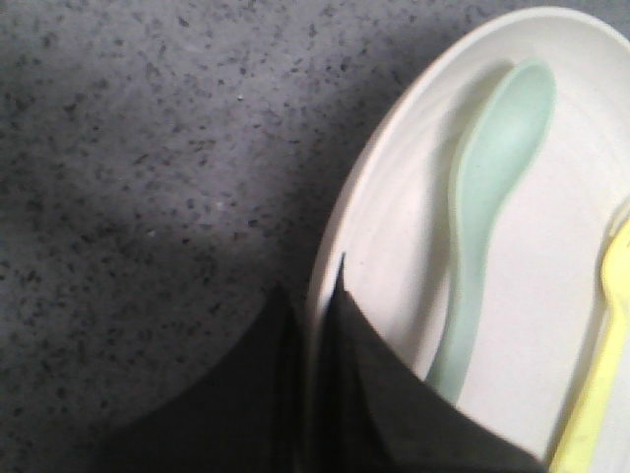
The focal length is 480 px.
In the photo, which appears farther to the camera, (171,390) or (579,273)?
(579,273)

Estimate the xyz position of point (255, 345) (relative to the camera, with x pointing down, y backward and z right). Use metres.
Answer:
(0.024, -0.088, -0.011)

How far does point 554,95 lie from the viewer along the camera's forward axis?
18.3cm

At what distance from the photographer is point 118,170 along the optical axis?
12.6cm

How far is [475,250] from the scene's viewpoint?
168mm

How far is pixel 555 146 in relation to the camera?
19.4cm

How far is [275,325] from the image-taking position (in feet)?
0.318

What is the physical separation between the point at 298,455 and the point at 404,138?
0.091 m

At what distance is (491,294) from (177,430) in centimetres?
14.1

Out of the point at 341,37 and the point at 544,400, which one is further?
the point at 544,400

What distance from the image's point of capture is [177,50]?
0.136 meters

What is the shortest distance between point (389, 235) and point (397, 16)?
0.279 feet

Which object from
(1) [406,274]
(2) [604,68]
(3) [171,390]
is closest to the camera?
(3) [171,390]

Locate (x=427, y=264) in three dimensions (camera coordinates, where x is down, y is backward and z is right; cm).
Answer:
(1.6, -15.9, 3.7)

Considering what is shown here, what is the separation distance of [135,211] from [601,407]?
19.9cm

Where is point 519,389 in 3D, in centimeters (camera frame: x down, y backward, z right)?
(6.6, -18.3, 7.7)

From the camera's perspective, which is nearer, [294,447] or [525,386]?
[294,447]

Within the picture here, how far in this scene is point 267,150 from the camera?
14.9 centimetres

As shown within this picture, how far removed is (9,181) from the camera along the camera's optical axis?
0.371 ft

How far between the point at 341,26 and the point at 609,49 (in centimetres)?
9.9

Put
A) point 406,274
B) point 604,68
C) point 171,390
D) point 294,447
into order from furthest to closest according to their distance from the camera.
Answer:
point 604,68, point 406,274, point 171,390, point 294,447

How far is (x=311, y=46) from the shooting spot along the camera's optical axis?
159 millimetres

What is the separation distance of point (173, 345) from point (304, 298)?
41mm
